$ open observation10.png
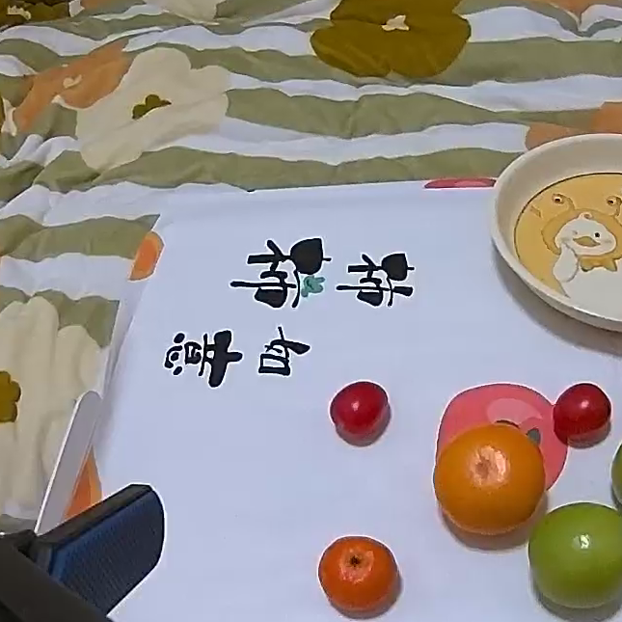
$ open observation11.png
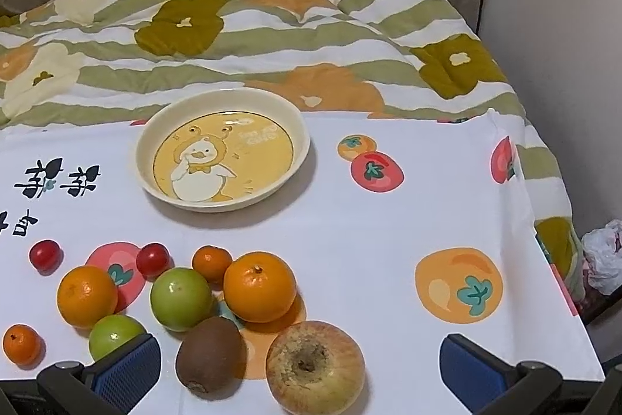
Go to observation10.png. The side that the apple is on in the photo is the right.
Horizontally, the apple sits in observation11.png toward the left.
